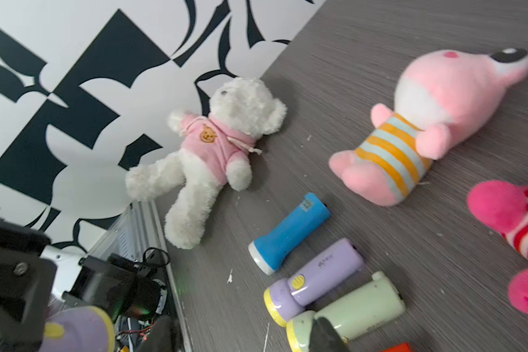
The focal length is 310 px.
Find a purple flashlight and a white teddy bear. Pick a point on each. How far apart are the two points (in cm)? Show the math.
Purple flashlight: at (339, 261), depth ≈ 33.8 cm
White teddy bear: at (211, 160), depth ≈ 53.6 cm
Difference in the image plane ≈ 19.4 cm
Depth difference = 53.6 - 33.8 = 19.8 cm
Total distance = sqrt(difference in the image plane^2 + depth difference^2) = sqrt(19.4^2 + 19.8^2) = 27.7 cm
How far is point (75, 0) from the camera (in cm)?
55.5
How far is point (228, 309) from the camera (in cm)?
45.0
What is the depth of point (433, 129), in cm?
30.2
